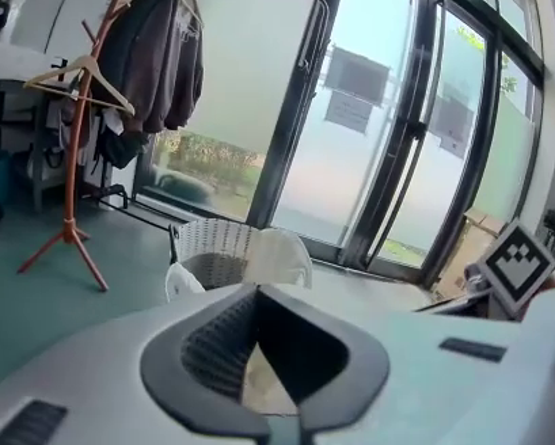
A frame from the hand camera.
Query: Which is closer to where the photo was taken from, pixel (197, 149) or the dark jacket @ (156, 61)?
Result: The closer one is the dark jacket @ (156, 61).
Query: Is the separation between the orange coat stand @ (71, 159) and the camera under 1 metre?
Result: yes
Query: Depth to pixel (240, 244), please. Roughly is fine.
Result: Maybe 0.77 metres.
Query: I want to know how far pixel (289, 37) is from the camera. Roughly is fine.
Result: The depth is 1.04 metres.
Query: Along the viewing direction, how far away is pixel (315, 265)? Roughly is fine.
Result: Estimated at 1.52 metres.
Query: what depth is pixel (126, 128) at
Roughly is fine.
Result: Somewhere near 0.63 metres.
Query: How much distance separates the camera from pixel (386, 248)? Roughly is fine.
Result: 1.58 metres, roughly.
